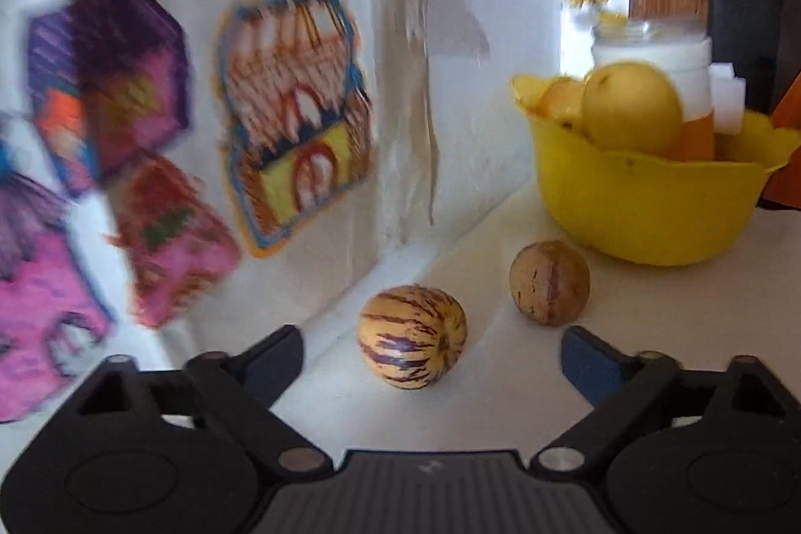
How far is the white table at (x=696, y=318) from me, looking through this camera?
23.5 cm

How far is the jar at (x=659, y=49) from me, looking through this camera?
21.9 cm

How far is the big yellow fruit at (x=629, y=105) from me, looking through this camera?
20.0 cm

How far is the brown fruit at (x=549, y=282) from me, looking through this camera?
23.3 cm

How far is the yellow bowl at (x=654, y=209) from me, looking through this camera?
23.3 cm

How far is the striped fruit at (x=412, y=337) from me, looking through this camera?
19.1 cm

